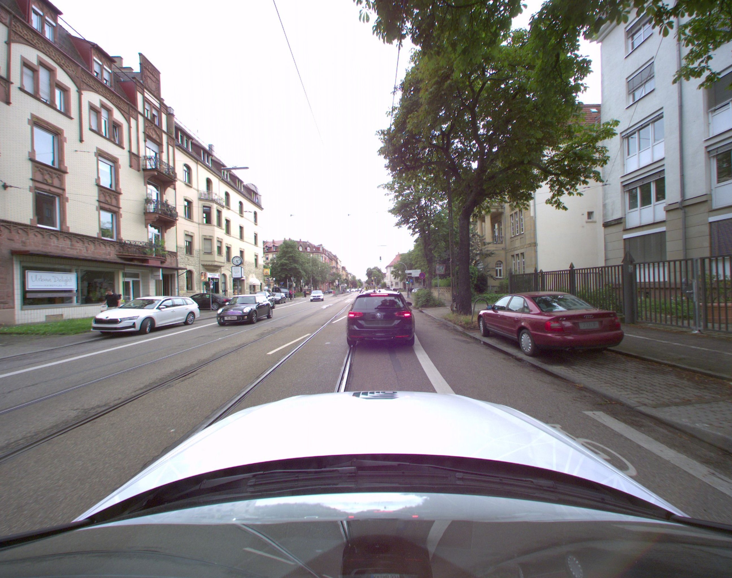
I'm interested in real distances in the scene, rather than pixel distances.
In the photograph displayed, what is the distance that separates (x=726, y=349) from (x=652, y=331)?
216 cm

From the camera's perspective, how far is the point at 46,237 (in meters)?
14.9

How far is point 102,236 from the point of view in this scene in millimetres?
18711

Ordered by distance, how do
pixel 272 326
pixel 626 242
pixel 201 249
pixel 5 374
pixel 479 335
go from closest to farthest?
pixel 5 374 → pixel 479 335 → pixel 272 326 → pixel 626 242 → pixel 201 249

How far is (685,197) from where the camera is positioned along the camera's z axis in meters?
12.3

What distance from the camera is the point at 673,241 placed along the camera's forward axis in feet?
42.2

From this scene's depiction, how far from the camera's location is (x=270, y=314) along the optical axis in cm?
1579

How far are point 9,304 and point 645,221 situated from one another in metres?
32.3

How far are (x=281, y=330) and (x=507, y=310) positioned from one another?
26.3ft

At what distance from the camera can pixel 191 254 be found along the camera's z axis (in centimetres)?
2753

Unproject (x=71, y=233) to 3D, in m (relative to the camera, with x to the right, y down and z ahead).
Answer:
(-17.75, -3.16, 16.25)

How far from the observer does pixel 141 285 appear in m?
21.9

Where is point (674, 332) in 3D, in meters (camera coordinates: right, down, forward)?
(8.09, 1.20, 7.31)

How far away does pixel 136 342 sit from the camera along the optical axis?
9136 mm

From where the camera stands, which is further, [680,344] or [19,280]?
[19,280]

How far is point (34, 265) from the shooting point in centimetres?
1500

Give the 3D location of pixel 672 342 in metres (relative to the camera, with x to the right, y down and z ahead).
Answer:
(6.88, 1.24, 6.26)

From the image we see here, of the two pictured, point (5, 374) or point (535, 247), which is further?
point (535, 247)

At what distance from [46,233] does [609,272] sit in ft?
88.1

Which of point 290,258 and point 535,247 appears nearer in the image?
point 535,247

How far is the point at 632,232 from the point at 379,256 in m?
30.6

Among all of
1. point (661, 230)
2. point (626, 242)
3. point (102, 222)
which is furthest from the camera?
point (102, 222)

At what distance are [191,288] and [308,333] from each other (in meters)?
23.9
